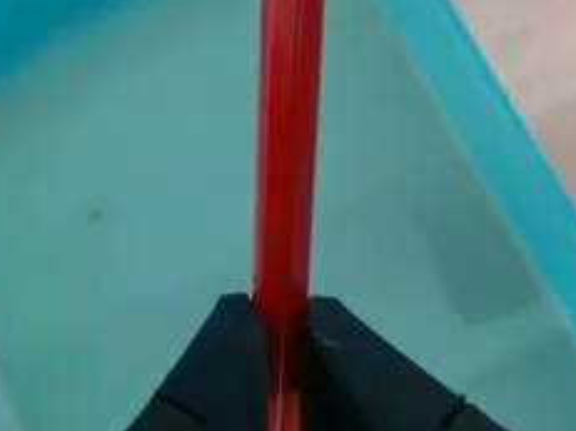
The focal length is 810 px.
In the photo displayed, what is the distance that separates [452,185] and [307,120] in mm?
151

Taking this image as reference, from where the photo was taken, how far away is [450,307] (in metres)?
0.237

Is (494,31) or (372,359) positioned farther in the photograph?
(494,31)

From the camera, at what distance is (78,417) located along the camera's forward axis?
0.254 meters

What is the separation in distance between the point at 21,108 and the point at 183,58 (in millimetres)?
58

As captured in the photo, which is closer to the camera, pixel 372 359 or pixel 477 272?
pixel 372 359

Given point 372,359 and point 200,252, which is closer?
point 372,359

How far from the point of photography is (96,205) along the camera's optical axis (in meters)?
0.258

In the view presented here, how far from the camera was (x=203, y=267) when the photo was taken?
25.1 centimetres

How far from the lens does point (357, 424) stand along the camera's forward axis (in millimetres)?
74

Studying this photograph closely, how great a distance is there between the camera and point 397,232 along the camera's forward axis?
242 millimetres

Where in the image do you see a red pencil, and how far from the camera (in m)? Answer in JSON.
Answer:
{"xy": [288, 56], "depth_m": 0.093}

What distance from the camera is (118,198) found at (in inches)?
10.13

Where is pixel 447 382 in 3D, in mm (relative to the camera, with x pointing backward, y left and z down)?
(-236, -45, 48)

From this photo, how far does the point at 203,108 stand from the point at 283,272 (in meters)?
0.163

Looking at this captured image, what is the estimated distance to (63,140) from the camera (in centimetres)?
26.2

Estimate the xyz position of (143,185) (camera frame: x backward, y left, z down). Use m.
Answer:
(-0.256, 0.047, -0.010)

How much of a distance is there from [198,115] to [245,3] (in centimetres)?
3.8
